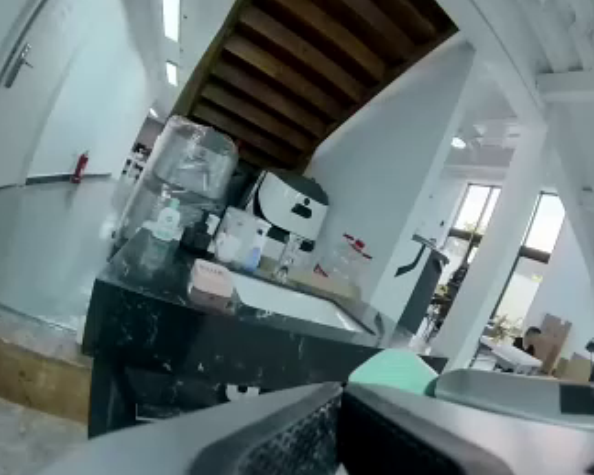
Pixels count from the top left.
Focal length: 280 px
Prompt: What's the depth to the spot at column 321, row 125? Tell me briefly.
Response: I'd say 8.3 feet.

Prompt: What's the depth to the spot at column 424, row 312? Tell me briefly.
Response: I'd say 6.6 feet.

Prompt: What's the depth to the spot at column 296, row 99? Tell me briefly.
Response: I'd say 7.7 feet.

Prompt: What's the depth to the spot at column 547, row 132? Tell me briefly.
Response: I'd say 5.2 feet.

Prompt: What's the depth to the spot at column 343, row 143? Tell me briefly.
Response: I'd say 7.8 feet.

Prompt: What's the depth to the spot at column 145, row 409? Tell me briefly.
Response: I'd say 2.3 feet.

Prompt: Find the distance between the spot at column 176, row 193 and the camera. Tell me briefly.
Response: The spot at column 176, row 193 sits about 5.6 feet away.

